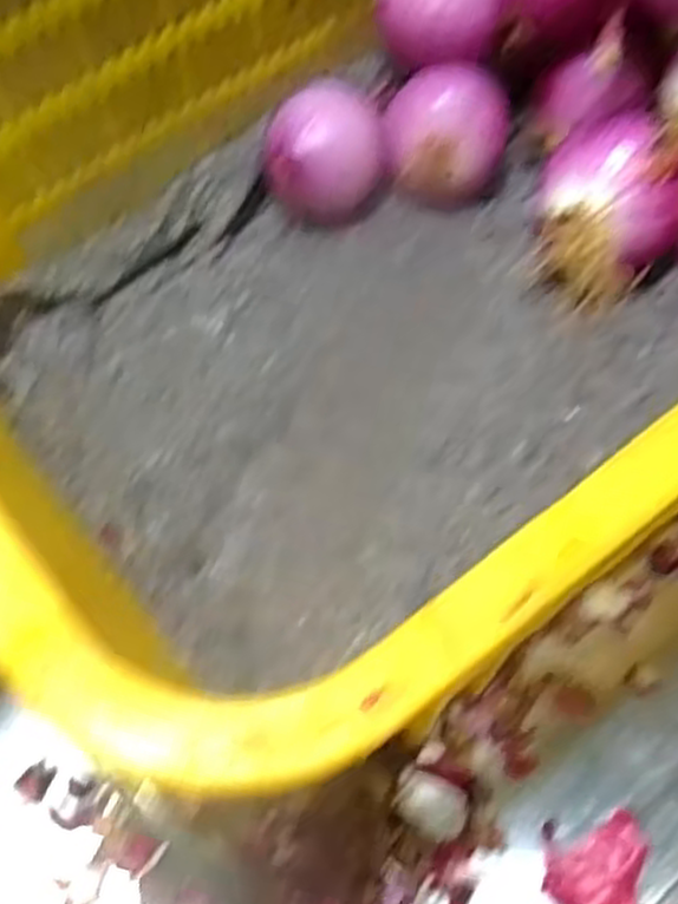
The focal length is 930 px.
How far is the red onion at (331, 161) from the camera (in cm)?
60.6
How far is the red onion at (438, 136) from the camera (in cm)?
60.9
